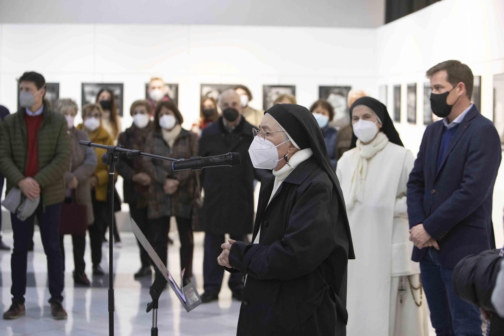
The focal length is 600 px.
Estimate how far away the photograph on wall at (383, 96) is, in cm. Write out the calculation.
Opposite edges: (385, 84), (384, 104)
Physical size ≈ 35.3 cm
Size in pixels = sqrt((385 - 384)^2 + (104 - 84)^2) = 20 px
Distance from the camera = focal length * physical size / size in pixels = 600 * 35.3 / 20 = 1059.0 cm
